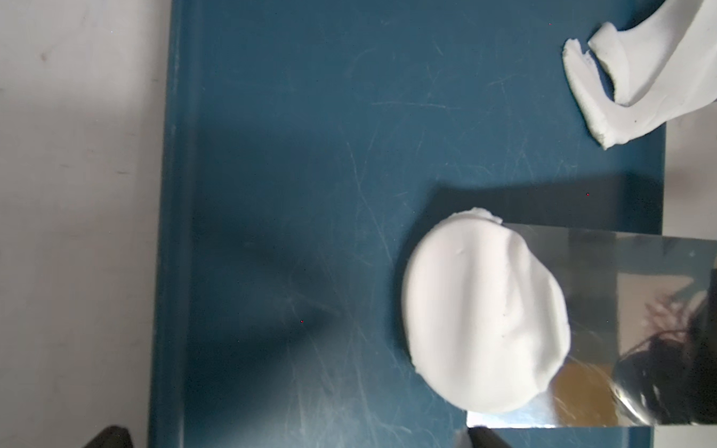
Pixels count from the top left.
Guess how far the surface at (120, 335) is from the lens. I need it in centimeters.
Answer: ~9.5 centimeters
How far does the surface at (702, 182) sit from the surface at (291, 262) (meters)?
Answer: ~0.324 meters
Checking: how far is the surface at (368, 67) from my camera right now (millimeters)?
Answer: ~136 millimeters
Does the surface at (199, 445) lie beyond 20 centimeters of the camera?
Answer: no
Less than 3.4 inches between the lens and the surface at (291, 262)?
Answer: no
